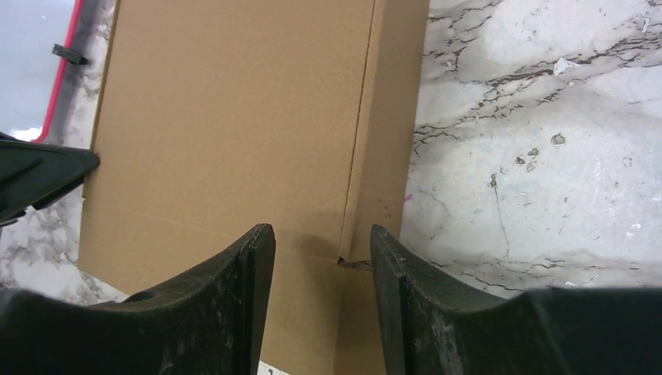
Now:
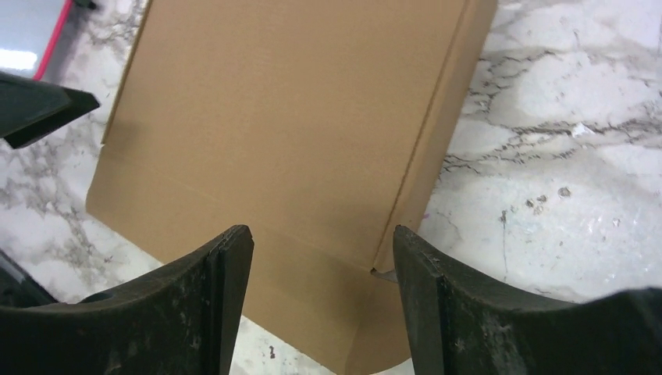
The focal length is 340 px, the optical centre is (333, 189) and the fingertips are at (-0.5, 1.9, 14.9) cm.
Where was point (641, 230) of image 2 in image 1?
[660, 164]
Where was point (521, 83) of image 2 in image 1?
[488, 32]
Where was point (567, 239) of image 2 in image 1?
[572, 193]
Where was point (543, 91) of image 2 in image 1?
[513, 33]
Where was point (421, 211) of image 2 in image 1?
[400, 194]
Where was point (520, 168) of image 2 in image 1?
[502, 123]
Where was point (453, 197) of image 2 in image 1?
[435, 170]
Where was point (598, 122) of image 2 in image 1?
[582, 52]
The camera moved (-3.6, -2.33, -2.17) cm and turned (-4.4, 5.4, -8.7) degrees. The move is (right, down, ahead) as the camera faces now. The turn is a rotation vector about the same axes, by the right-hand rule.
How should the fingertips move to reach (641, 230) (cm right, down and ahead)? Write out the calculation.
In image 1: (660, 164)
Lens distortion: small
Corrected for the turn = (660, 164) rotated by (4.4, -5.4, 8.7) degrees = (606, 185)
Disparity in y = 185 − 230 = -45 px
Pixels from centre = 185 − 189 = -4 px
Depth = (focal length × move down − pixels from centre × move ahead) ÷ disparity = (340 × (-2.33) − (-4) × (-2.17)) ÷ (-45) = (-792.2 − 8.68) ÷ (-45) = -800.88 ÷ (-45) = 17.8 cm
Right of the camera ≈ 16.4 cm
Down from the camera ≈ 2.2 cm
Offset = (right, down, depth) − fingertips = (16.4, 2.2, 17.8) − (-0.5, 1.9, 14.9) = (16.9, 0.3, 2.9) cm
Would the fingertips close on that exact spot? no
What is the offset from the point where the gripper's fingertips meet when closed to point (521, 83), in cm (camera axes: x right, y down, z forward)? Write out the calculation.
In image 1: (488, 32)
Lens distortion: small
Corrected for the turn = (488, 32) rotated by (4.4, -5.4, 8.7) degrees = (479, 30)
Disparity in y = 30 − 83 = -53 px
Pixels from centre = 30 − 189 = -159 px
Depth = (focal length × move down − pixels from centre × move ahead) ÷ disparity = (340 × (-2.33) − (-159) × (-2.17)) ÷ (-53) = (-792.2 − 345.03) ÷ (-53) = -1137.23 ÷ (-53) = 21.5 cm
Right of the camera ≈ 12.1 cm
Down from the camera ≈ -6.7 cm
Offset = (right, down, depth) − fingertips = (12.1, -6.7, 21.5) − (-0.5, 1.9, 14.9) = (12.6, -8.6, 6.6) cm
Would the fingertips close on that exact spot? no
